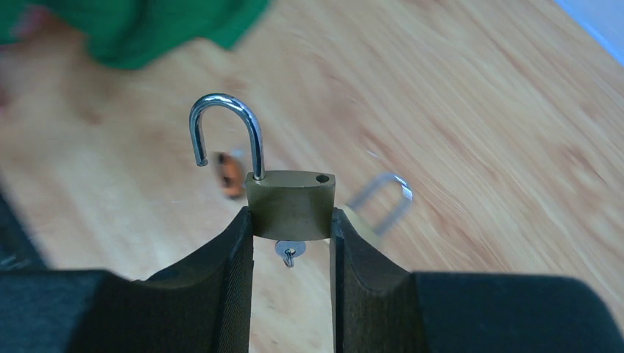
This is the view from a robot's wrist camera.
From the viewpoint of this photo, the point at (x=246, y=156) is 367 mm away.
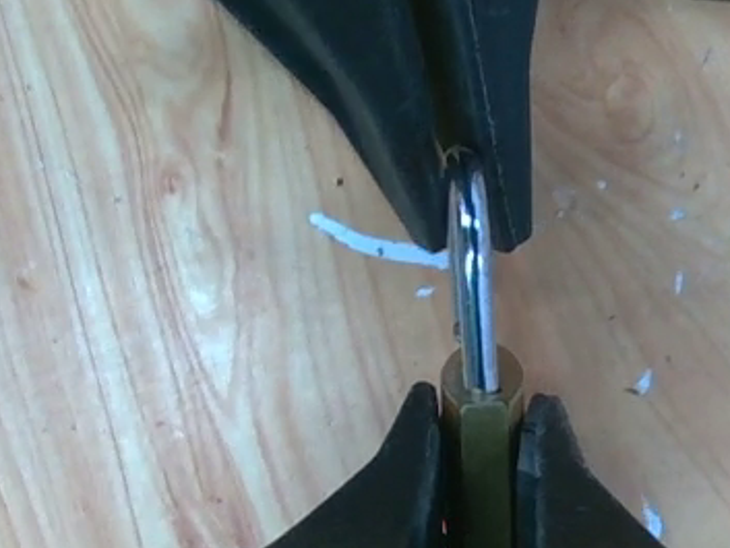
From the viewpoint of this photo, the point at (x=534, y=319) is 168 mm away.
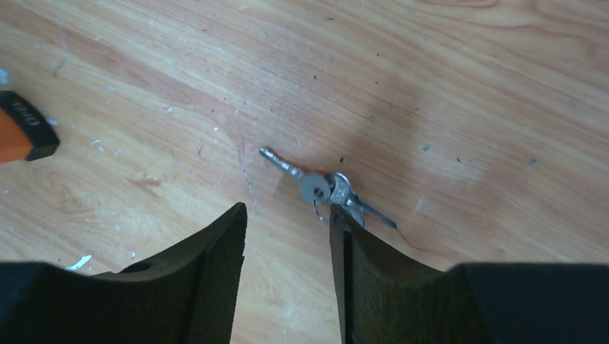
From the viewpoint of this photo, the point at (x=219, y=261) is 96 mm away.
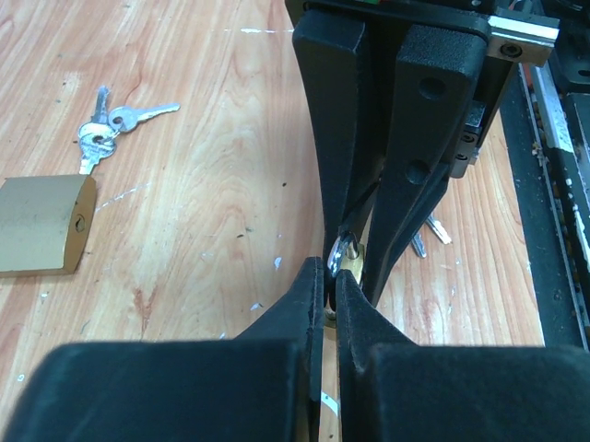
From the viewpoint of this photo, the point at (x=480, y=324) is 191 mm away.
